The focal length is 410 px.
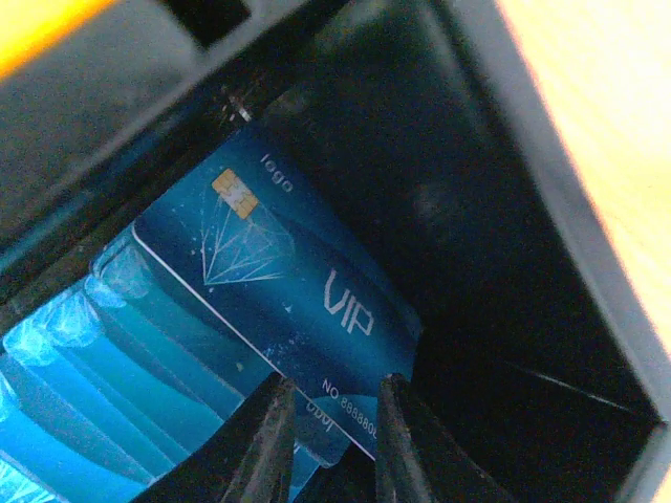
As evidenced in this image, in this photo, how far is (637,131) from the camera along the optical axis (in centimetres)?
20.6

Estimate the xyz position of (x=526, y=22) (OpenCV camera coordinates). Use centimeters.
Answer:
(7.8, -9.3, 16.5)

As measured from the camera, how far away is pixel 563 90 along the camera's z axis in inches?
7.02

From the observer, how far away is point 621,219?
206 mm

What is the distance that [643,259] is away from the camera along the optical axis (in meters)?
0.218

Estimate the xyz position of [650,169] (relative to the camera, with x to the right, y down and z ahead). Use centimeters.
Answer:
(16.6, -4.2, 21.4)

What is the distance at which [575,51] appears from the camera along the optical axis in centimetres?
18.0

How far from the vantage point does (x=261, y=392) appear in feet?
0.250

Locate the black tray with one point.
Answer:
(493, 189)

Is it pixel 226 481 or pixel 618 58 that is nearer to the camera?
pixel 226 481

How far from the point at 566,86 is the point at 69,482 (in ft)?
0.749

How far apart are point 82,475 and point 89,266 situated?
2.15 inches

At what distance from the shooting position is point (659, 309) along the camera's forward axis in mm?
230

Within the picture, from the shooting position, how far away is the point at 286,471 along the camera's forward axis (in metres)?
0.085

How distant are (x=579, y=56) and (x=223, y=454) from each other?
21.0cm

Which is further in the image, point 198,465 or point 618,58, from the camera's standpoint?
point 618,58
